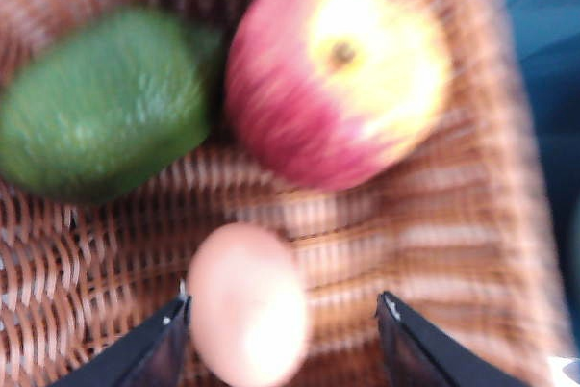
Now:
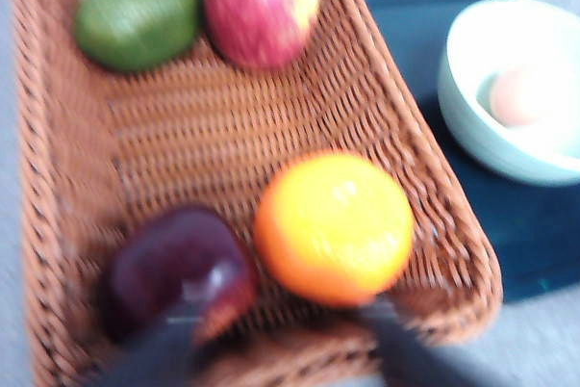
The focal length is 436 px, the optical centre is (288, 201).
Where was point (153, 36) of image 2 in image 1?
[133, 173]
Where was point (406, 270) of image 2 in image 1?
out of view
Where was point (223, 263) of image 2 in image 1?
out of view
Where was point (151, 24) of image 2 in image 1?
[128, 162]
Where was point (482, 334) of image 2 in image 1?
out of view
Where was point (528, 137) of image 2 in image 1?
out of view
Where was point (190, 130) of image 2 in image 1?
hidden
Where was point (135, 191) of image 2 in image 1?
out of view
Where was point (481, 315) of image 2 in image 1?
out of view
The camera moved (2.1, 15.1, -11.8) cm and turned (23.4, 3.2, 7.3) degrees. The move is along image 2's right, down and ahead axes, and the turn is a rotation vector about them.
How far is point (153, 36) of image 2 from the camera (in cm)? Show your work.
In image 1: (133, 173)
Lens distortion: small
Corrected for the turn = (133, 173) rotated by (-23.4, -3.2, -7.3) degrees = (102, 383)
Parallax in y = 383 - 36 = 347 px
Pixels from centre = 383 - 201 = 182 px
Depth = (focal length * move down - pixels from centre * move ahead) / parallax = (436 * 15.1 - 182 * (-11.8)) / 347 = (6583.6 - (-2147.6)) / 347 = 8731.2 / 347 = 25.2 cm
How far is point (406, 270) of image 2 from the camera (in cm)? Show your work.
In image 1: out of view, so can't triangulate
Depth by eye ~ 23.1 cm
